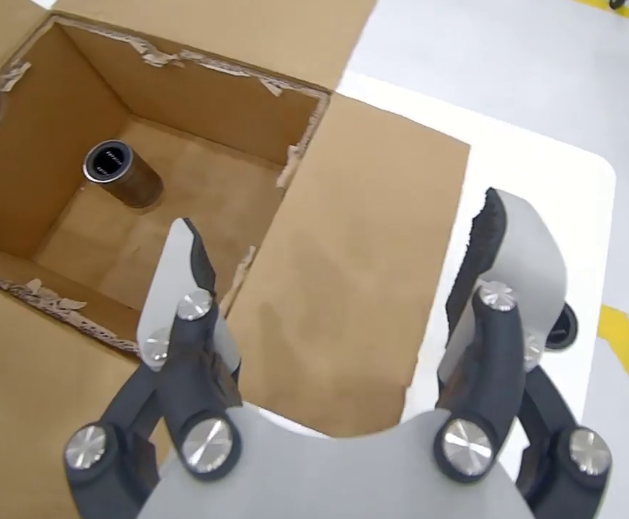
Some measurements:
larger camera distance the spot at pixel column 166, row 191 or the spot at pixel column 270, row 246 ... spot at pixel column 166, row 191
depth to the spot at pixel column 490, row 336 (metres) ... 0.07
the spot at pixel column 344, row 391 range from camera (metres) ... 0.21
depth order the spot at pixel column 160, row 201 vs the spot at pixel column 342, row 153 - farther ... spot at pixel column 160, row 201
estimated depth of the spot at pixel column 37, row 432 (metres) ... 0.22
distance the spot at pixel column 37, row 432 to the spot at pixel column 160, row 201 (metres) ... 0.27
